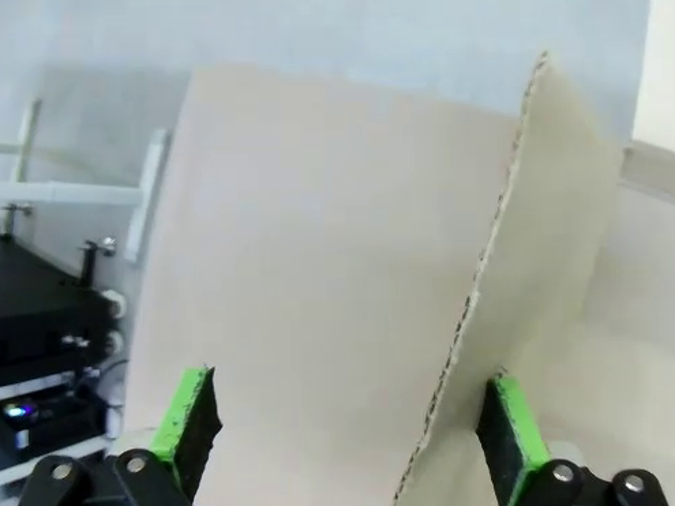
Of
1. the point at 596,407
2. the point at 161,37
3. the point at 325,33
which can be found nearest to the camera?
the point at 596,407

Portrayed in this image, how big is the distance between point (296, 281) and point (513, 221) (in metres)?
0.278

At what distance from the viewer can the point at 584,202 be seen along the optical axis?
0.131 metres

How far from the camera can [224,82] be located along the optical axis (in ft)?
1.359

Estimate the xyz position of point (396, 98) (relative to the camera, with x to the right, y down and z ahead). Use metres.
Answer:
(0.043, -0.112, 0.347)

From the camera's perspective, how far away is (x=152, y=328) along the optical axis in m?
0.460

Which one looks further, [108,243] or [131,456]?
[108,243]

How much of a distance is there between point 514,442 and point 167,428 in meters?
0.083

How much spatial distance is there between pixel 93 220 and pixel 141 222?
0.962ft

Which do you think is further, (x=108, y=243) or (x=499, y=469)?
(x=108, y=243)

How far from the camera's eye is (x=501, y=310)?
128 millimetres

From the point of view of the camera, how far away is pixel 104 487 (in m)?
0.089

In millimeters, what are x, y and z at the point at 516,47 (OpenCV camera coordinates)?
(437, -502, 1083)

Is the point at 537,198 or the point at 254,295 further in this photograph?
the point at 254,295

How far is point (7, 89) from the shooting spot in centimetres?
206.6

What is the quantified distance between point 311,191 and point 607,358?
0.809 ft

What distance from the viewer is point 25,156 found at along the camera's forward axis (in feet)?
6.457

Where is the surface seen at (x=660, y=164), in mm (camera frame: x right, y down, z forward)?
(160, -44, 206)

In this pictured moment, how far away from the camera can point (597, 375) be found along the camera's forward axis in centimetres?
29.0

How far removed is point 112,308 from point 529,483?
173.2 centimetres

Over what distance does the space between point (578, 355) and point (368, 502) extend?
202 millimetres

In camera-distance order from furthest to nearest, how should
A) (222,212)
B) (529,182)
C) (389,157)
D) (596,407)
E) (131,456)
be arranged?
(222,212) → (389,157) → (596,407) → (529,182) → (131,456)

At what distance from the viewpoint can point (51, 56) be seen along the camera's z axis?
6.191 feet
